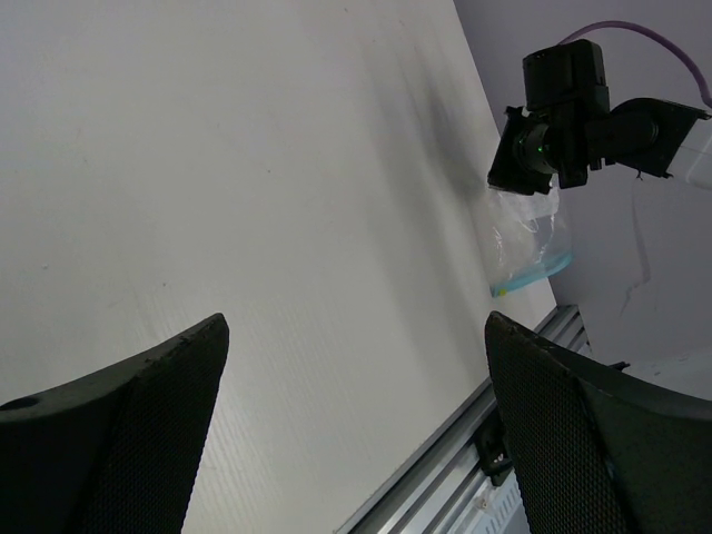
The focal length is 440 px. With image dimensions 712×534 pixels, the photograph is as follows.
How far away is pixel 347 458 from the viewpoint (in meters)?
0.374

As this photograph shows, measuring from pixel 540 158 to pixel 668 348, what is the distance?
0.477 metres

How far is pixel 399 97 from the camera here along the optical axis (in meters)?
0.544

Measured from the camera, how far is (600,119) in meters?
0.398

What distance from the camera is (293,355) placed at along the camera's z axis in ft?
1.178

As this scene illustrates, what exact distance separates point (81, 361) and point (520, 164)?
459mm

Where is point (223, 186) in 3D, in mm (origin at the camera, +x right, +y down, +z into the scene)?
(-108, -62, 348)

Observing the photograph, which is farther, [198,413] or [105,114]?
[105,114]

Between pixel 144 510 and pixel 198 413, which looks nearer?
pixel 144 510

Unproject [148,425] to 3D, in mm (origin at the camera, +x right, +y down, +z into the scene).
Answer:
(-46, 36, 95)

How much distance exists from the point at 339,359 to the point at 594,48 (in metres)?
0.375

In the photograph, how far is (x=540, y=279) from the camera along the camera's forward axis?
692 millimetres

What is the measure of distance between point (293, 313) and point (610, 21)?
2.100 ft

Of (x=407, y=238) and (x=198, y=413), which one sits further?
(x=407, y=238)

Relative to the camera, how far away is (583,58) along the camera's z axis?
0.403 metres

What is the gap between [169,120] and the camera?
32.9 cm

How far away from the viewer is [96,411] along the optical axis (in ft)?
0.250
